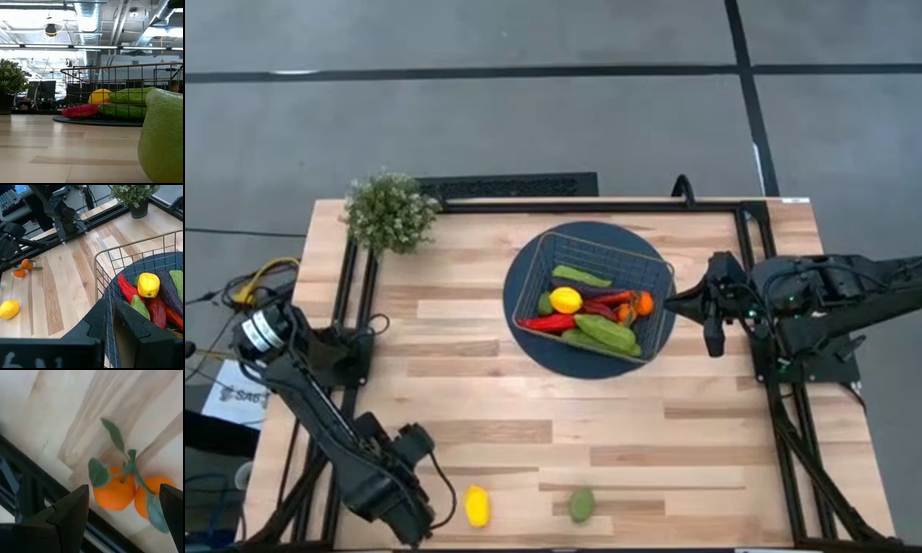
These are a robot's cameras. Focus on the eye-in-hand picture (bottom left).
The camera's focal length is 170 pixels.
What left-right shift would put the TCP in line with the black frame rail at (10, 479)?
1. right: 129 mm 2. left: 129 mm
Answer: 2. left: 129 mm
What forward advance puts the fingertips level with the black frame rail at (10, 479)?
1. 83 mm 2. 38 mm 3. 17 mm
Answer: 1. 83 mm
